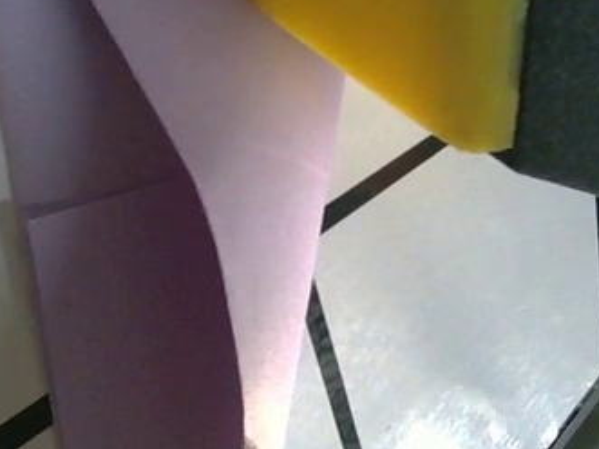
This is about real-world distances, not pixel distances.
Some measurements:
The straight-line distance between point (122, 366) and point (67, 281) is 14 millimetres.
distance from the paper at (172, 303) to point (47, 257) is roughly 19 millimetres
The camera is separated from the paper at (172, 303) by 97 millimetres.
